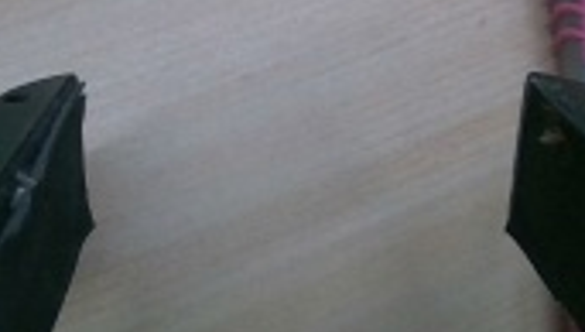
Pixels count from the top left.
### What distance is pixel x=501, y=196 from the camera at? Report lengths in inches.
5.3 inches.

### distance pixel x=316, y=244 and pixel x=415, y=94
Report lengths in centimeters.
3.3 centimeters.

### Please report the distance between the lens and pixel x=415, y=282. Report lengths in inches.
5.1 inches.

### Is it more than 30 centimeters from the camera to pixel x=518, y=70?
Nope.

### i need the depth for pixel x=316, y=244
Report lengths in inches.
5.0 inches.

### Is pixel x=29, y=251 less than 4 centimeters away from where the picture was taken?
Nope.

